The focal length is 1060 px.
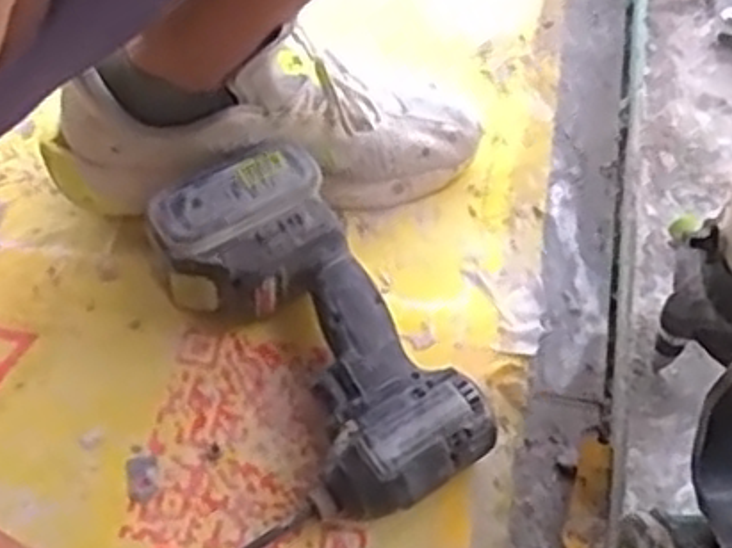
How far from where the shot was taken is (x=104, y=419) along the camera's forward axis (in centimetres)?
65.0

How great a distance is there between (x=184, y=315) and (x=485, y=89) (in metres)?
0.297

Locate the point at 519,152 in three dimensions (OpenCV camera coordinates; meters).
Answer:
(0.114, -0.091, 0.787)

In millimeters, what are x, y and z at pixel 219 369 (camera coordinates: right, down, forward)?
(-92, 60, 672)

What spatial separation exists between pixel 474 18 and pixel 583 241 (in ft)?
0.768

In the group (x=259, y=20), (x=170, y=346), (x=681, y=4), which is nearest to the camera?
(x=259, y=20)

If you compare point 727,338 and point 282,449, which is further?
point 282,449

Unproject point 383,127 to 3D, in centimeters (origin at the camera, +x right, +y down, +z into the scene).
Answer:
(1.2, -9.9, 71.5)

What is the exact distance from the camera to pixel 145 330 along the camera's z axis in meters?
0.690

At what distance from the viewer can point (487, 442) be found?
1.993ft

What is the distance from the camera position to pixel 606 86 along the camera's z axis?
33.10 inches

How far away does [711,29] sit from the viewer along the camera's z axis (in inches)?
29.38

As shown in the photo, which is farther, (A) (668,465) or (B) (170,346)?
(B) (170,346)

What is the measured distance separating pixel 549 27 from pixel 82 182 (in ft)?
1.282

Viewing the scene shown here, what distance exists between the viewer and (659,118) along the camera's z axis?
2.347 ft

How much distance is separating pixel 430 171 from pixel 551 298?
12.5cm

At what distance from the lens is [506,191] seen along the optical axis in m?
0.765

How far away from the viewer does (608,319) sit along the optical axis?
2.311 ft

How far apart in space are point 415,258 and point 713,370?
0.223 metres

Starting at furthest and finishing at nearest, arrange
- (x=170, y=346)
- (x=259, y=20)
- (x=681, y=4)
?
(x=681, y=4)
(x=170, y=346)
(x=259, y=20)

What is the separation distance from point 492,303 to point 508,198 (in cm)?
9.7

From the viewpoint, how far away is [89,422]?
650 millimetres
